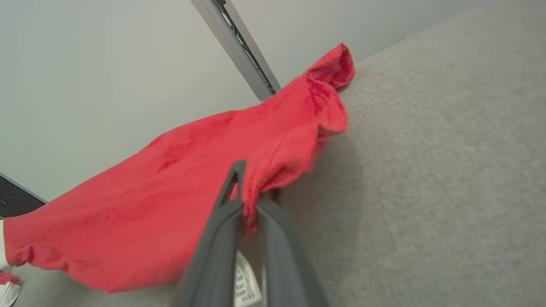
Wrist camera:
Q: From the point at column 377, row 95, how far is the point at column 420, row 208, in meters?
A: 0.122
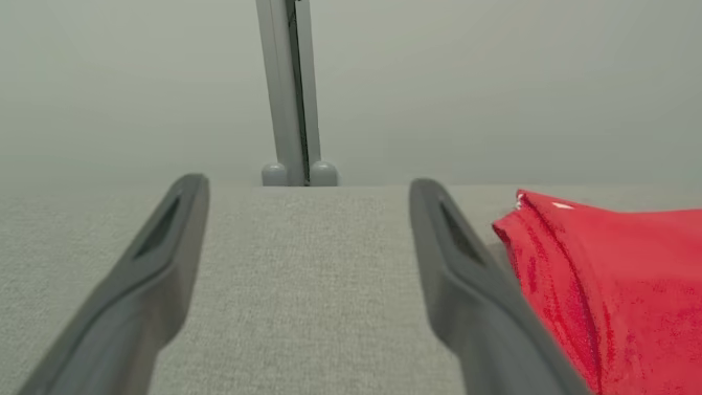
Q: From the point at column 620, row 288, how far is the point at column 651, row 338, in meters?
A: 0.027
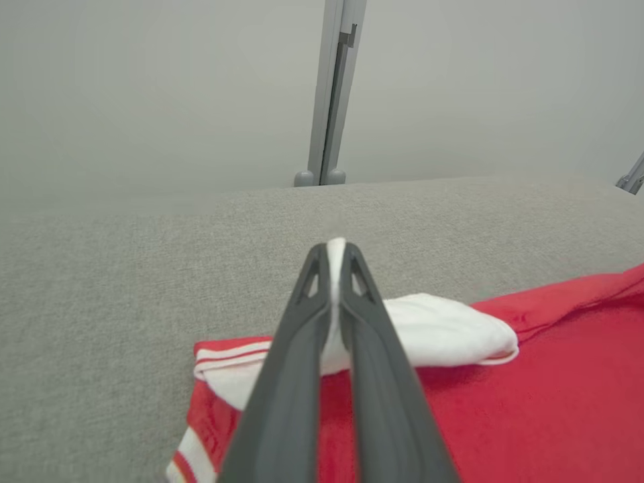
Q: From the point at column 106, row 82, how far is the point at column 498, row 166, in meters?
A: 0.820
